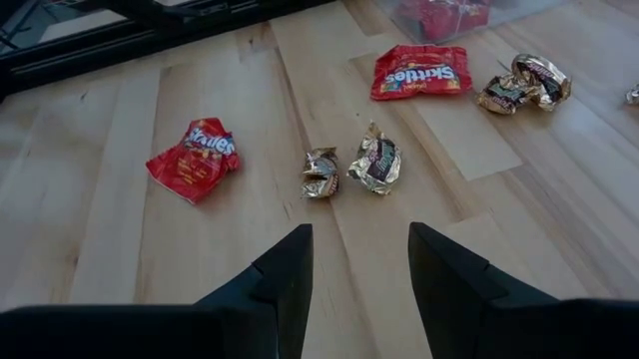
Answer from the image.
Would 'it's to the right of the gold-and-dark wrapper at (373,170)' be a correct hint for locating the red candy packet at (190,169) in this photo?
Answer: no
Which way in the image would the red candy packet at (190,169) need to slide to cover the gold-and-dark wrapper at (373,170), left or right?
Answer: right
